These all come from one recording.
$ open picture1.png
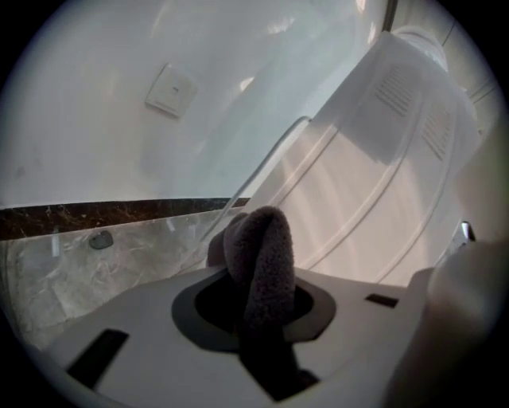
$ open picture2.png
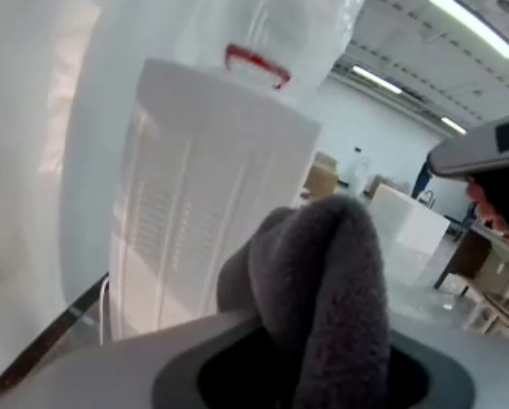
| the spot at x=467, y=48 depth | 183.5cm |
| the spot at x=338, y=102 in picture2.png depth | 448.1cm |
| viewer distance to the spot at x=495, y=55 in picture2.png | 156.8cm |
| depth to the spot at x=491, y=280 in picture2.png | 132.0cm |
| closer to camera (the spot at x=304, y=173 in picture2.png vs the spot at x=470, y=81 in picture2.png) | The spot at x=304, y=173 in picture2.png |
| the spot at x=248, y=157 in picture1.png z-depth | 53.1cm |
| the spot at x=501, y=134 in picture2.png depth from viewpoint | 9.4cm |
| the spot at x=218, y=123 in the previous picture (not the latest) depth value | 30.1cm |
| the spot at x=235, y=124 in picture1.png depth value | 34.2cm |
